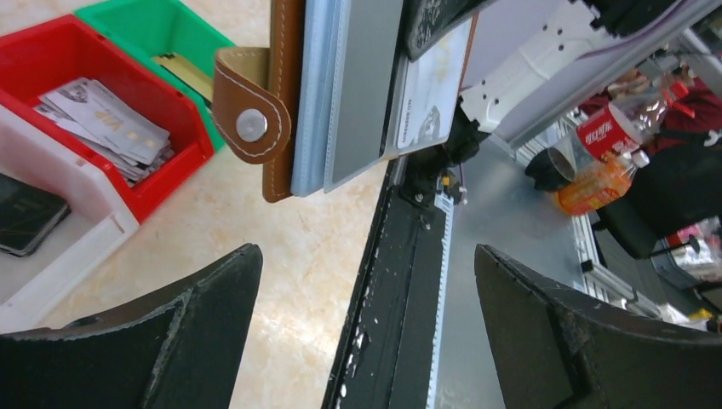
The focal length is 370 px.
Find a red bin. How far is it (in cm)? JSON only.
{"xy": [170, 179], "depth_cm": 37.3}
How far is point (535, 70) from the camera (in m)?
0.497
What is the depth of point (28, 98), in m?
0.355
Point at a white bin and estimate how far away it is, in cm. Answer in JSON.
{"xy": [68, 255], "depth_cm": 29.1}
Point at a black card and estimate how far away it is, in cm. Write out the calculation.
Location: (21, 213)
Endpoints: (11, 254), (37, 187)
Apparent size = sqrt((37 - 11)^2 + (254 - 187)^2) = 72 px
Real size ≈ 5.9 cm
Depth = focal length * real size / apparent size = 370 * 5.9 / 72 = 30.3 cm
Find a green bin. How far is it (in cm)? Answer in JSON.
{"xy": [136, 21], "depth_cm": 43.1}
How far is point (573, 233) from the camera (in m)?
0.899
